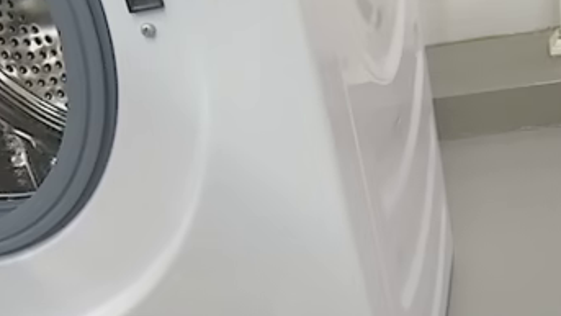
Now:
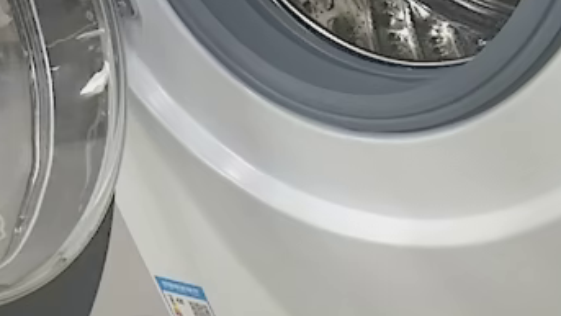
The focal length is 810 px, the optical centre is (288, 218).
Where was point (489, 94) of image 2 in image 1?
[61, 213]
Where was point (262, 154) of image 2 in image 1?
out of view
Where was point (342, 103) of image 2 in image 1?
out of view
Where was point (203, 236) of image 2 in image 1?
out of view
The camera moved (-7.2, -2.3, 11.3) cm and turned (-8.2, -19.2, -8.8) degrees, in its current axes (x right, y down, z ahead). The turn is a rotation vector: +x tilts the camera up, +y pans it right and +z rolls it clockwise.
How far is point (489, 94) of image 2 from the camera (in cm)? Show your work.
Same point in image 1: (61, 213)
Lens distortion: small
Corrected for the turn = (61, 213) rotated by (8.2, 19.2, 8.8) degrees = (349, 84)
Disparity in x = 349 - 489 = -140 px
Pixels from centre = 349 - 288 = 61 px
Depth = (focal length * move right - pixels from centre * move ahead) / disparity = (810 * (-7.2) - 61 * 11.3) / (-140) = (-5832 - 689.3) / (-140) = -6521.3 / (-140) = 46.6 cm
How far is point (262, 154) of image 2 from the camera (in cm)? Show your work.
Same point in image 1: out of view, so can't triangulate
Depth by eye ≈ 60.4 cm
